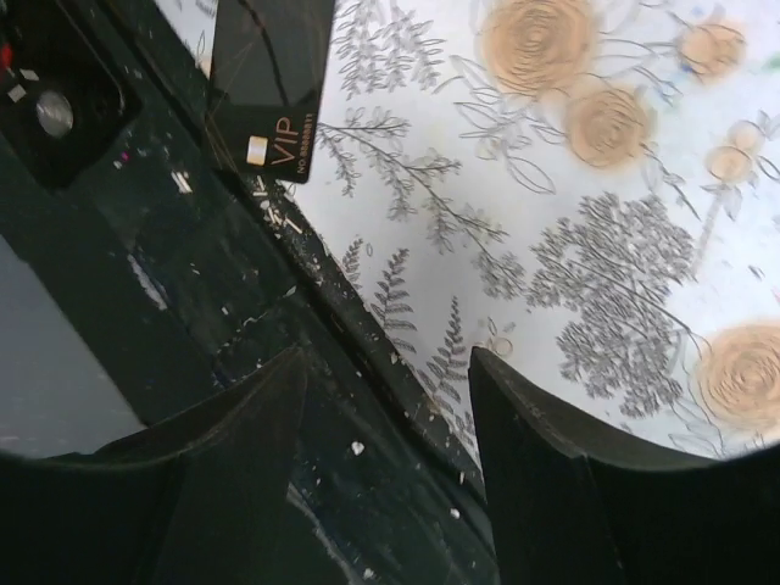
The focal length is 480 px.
Question: Follow the gripper's pointing line: does it get within 36 millimeters of the floral cloth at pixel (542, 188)? (yes/no)
Answer: No

Question: how much further forward from the gripper tips to the floral cloth
Use millimetres. Number only.
Answer: 67

